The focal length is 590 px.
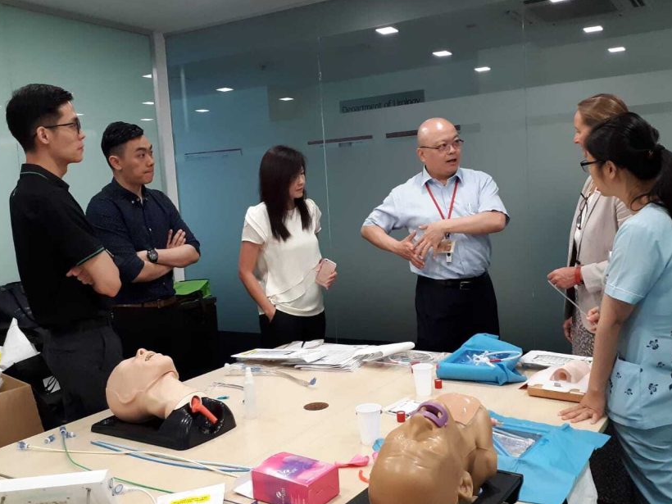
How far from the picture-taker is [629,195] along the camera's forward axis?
66.1 inches

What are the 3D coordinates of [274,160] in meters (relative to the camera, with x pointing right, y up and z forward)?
(-0.31, 0.47, 3.02)

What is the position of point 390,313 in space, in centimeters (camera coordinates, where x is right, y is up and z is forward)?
(41, -46, 436)

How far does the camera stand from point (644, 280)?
1.55 metres

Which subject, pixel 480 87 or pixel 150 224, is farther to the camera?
pixel 480 87

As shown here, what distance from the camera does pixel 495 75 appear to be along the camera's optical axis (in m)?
3.75

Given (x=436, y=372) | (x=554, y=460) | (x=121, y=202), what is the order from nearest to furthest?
(x=554, y=460) < (x=436, y=372) < (x=121, y=202)

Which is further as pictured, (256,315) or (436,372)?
(256,315)

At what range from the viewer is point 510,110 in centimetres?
372

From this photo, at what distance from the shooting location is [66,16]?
14.7ft

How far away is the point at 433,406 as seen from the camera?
1112 mm

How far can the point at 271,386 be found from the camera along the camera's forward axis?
2.15 meters

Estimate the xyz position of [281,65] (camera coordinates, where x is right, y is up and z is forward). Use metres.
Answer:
(-0.43, 1.47, 4.67)

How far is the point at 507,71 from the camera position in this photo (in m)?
3.71

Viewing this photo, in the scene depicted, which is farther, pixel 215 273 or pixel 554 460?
pixel 215 273

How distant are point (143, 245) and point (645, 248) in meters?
2.27

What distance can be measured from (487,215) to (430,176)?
1.31ft

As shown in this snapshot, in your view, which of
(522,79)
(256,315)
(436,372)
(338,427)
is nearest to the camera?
(338,427)

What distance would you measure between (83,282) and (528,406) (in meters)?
1.61

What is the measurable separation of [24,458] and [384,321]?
2.98m

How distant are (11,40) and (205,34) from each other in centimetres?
148

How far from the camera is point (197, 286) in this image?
4.63m

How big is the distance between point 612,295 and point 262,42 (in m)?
3.87
